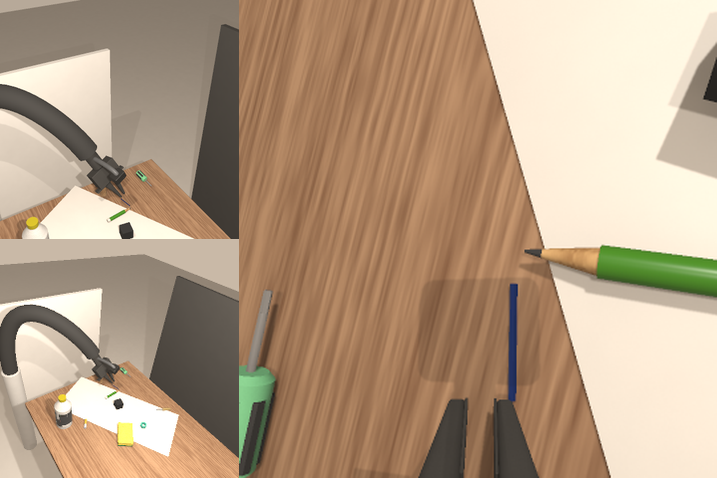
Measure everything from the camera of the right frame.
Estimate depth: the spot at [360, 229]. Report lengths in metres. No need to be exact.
about 0.19 m
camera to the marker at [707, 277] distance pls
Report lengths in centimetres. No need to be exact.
about 12 cm
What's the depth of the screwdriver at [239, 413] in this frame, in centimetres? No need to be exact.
about 18 cm
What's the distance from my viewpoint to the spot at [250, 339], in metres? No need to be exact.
about 0.20 m
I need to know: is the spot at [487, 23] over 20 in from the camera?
no
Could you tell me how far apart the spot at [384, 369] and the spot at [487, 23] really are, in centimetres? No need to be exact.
about 15 cm
